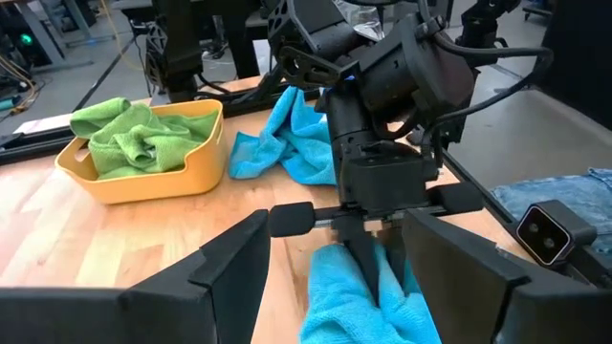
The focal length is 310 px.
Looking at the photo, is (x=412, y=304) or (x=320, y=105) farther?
(x=320, y=105)

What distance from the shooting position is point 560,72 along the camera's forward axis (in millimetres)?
1997

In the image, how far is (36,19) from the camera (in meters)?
3.74

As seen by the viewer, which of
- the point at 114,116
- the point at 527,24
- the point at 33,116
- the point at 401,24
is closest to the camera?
the point at 401,24

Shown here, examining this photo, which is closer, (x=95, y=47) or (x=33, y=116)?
(x=33, y=116)

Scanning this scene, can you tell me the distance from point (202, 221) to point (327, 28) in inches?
10.69

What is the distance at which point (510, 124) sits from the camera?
193.4 cm

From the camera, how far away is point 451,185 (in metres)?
0.28

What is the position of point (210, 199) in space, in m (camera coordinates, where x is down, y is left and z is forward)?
(0.033, 0.135, 0.427)

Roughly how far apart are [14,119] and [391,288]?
386.3 cm

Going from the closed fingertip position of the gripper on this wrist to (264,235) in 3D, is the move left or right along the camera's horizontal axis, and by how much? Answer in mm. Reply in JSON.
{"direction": "left", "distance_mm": 24}

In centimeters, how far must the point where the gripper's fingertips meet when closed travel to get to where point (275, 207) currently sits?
17.5

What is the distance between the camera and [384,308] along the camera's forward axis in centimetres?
25.3

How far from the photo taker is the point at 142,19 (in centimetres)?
99.0

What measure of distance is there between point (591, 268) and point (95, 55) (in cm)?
539.6

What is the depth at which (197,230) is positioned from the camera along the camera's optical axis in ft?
1.26

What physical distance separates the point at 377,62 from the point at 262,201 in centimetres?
23.8

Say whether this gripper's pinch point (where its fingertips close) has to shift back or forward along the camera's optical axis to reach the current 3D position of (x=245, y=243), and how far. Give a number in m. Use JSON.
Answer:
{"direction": "back", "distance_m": 0.031}

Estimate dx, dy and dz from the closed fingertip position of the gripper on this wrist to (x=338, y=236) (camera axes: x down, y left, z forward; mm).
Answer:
(36, -16, 169)

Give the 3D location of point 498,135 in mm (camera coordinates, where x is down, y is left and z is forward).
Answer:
(-244, -1155, 1867)

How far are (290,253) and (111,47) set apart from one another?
17.815 ft

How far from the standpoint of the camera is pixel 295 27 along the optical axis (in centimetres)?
27.5

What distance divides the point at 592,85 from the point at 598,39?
9.94 inches

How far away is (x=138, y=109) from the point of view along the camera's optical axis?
1.410 ft

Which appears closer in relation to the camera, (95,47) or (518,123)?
(518,123)

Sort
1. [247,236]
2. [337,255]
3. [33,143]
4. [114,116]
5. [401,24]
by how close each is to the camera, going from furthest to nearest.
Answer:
[33,143]
[114,116]
[337,255]
[401,24]
[247,236]

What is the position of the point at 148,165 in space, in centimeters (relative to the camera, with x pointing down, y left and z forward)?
(-1.3, 21.1, 40.8)
